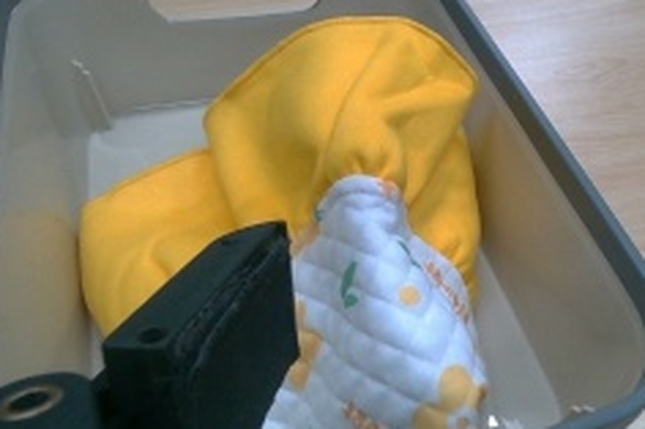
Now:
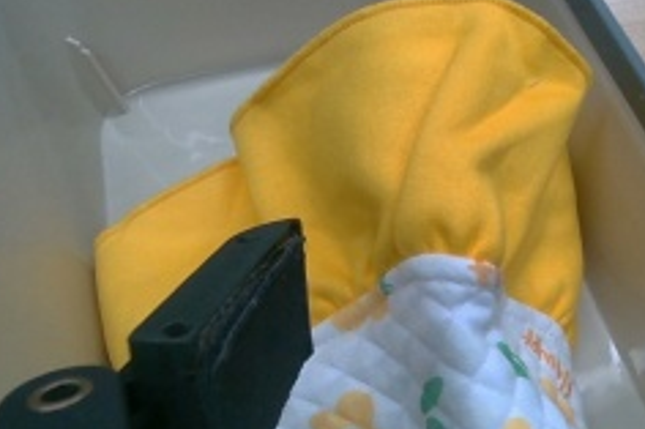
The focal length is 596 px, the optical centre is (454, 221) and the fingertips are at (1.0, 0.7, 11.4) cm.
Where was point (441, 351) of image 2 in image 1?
[356, 243]
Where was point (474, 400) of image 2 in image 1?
[378, 271]
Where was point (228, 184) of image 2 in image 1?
[198, 167]
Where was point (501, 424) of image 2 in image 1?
[397, 289]
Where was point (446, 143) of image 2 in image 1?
[365, 104]
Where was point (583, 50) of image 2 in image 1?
[474, 67]
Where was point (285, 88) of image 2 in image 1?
[250, 85]
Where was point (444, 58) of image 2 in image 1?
[367, 55]
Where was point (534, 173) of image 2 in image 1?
[432, 137]
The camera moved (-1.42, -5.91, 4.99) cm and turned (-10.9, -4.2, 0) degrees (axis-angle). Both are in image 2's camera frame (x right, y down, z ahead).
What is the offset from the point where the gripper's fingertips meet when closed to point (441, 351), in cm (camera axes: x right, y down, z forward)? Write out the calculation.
Match in image 1: (356, 243)
Lens distortion: small
With the camera's turn undone = (356, 243) rotated by (10.9, 4.2, 0) degrees = (400, 129)
Parallax in y = 129 - 351 = -222 px
Pixels from centre = 129 - 221 = -92 px
Depth = (focal length * move down - pixels from centre * move ahead) / parallax = (596 * (-5.91) - (-92) * 4.99) / (-222) = (-3522.36 - (-459.08)) / (-222) = -3063.28 / (-222) = 13.8 cm
Right of the camera = (x - centre x) * depth / focal length = (441 - 454) * 13.8 / 596 = -0.3 cm
Down from the camera = (y - centre y) * depth / focal length = (351 - 221) * 13.8 / 596 = 3.0 cm
Offset = (right, down, depth) - fingertips = (-0.3, 3.0, 13.8) - (1.0, 0.7, 11.4) = (-1.3, 2.3, 2.4) cm
Is that point where the fingertips would close? no
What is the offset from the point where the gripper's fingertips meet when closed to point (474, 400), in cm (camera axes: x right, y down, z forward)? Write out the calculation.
Match in image 1: (378, 271)
Lens distortion: small
With the camera's turn undone = (378, 271) rotated by (10.9, 4.2, 0) degrees = (422, 157)
Parallax in y = 157 - 400 = -243 px
Pixels from centre = 157 - 221 = -64 px
Depth = (focal length * move down - pixels from centre * move ahead) / parallax = (596 * (-5.91) - (-64) * 4.99) / (-243) = (-3522.36 - (-319.36)) / (-243) = -3203 / (-243) = 13.2 cm
Right of the camera = (x - centre x) * depth / focal length = (474 - 454) * 13.2 / 596 = 0.4 cm
Down from the camera = (y - centre y) * depth / focal length = (400 - 221) * 13.2 / 596 = 4.0 cm
Offset = (right, down, depth) - fingertips = (0.4, 4.0, 13.2) - (1.0, 0.7, 11.4) = (-0.6, 3.3, 1.8) cm
Is that point where the fingertips would close? no
